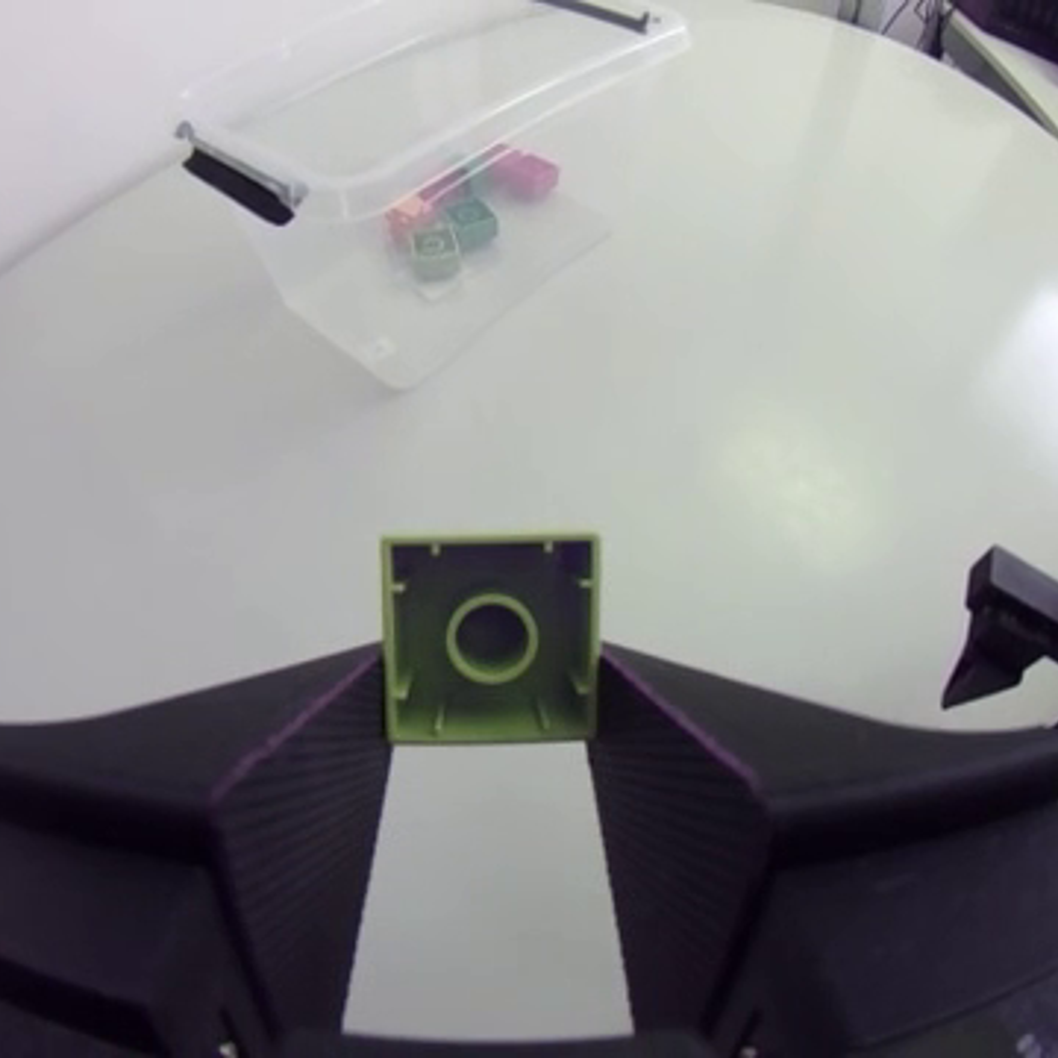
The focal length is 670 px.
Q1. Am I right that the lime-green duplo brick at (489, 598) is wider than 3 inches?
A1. no

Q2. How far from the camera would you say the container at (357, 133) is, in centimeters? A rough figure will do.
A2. 42 centimeters

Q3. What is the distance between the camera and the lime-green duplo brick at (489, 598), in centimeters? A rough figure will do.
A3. 10 centimeters

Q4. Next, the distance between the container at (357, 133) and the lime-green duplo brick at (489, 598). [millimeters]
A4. 422 millimeters

